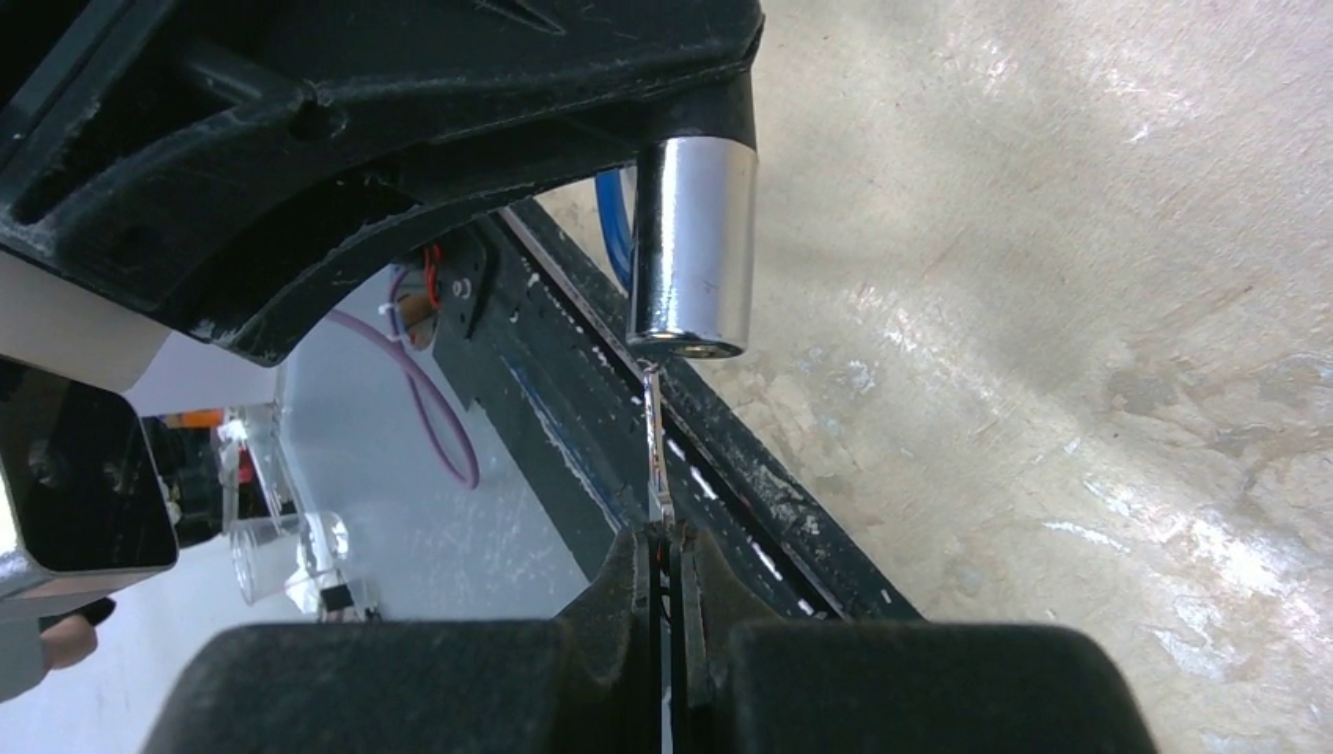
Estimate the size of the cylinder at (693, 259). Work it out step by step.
True size ≈ 4.3 cm
Edge pixels: (687, 357), (701, 135)
Apparent size = √((701 - 687)² + (357 - 135)²) = 222 px
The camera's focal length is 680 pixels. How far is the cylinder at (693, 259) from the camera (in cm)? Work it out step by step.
Depth = focal length · true size / apparent size = 680 · 4.3 / 222 = 13.2 cm
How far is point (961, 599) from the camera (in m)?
0.226
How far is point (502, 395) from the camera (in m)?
0.431
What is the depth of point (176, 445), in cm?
148.0
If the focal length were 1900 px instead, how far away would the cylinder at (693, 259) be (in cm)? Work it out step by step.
Depth = focal length · true size / apparent size = 1900 · 4.3 / 222 = 36.8 cm
